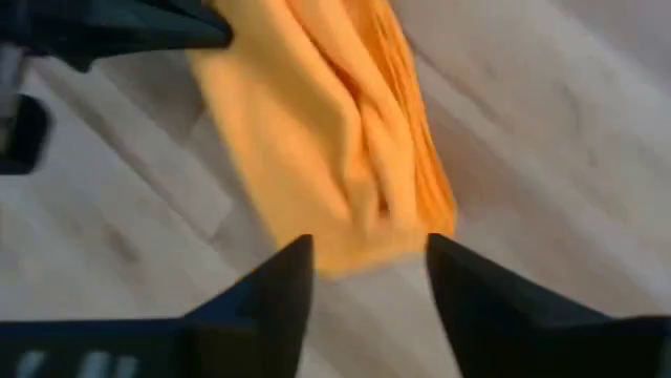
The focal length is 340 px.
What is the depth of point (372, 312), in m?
0.20
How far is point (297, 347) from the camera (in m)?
0.08
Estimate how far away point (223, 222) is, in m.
0.22
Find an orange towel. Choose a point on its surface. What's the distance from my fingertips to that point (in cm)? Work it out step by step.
Where the fingertips would meet: pixel (373, 249), depth ≈ 10.9 cm
Orange towel: pixel (310, 89), depth ≈ 16.1 cm
Ahead = object depth - fingertip depth = 16.1 - 10.9 = 5.2 cm
Right of the fingertips ≈ -2.4 cm
Down from the fingertips ≈ -6.6 cm
Total distance = √(ahead² + right² + down²) = √(5.2² + (-2.4)² + (-6.6)²) = 8.7 cm
